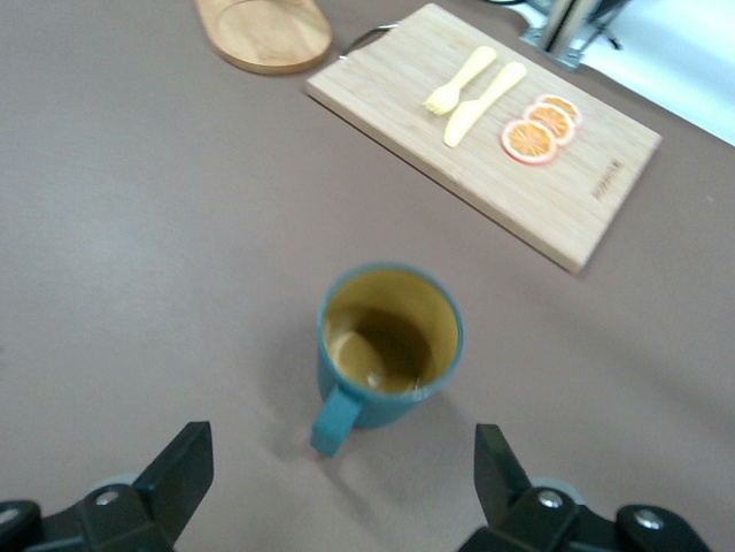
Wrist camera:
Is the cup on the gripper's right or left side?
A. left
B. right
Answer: B.
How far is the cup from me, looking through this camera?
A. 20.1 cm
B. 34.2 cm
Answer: B.
